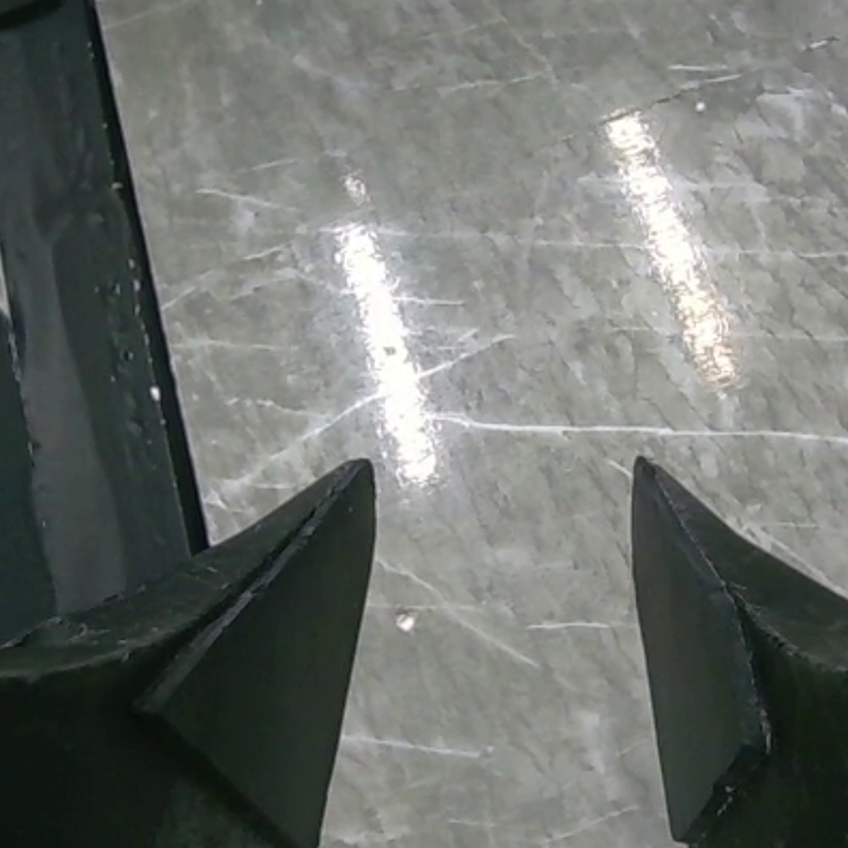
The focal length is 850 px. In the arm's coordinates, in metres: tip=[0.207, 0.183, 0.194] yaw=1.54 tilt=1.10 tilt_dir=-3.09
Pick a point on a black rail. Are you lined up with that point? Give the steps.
Black rail: pixel (18, 296)
Spot straight below the gripper: (590, 529)
Error right in the image ≈ -0.261 m
Error up in the image ≈ 0.105 m
Image right, in the arm's axes = (cos(yaw), sin(yaw)) = (cos(1.54), sin(1.54)) = (0.031, 1.000)
Image up, in the arm's axes = (-sin(yaw), cos(yaw)) = (-1.000, 0.031)
Move = error right * image right + error up * image up = -0.261 * (0.031, 1.000) + 0.105 * (-1.000, 0.031) = (-0.113, -0.258) m
Goal = tip + move = (0.207, 0.183) + (-0.113, -0.258) = (0.094, -0.075) m
Distance to move = sqrt((-0.113)^2 + (-0.258)^2) = 0.282 m
Lined up (within 0.02 m)? 0.282 >= 0.02, so no
